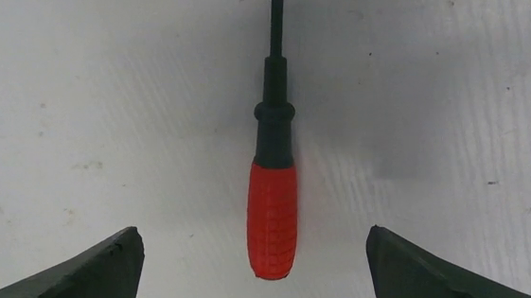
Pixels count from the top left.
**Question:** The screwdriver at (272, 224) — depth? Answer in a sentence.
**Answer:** Its depth is about 17.6 centimeters.

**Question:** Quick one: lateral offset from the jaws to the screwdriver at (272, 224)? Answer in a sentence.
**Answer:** It's 0.6 centimeters right.

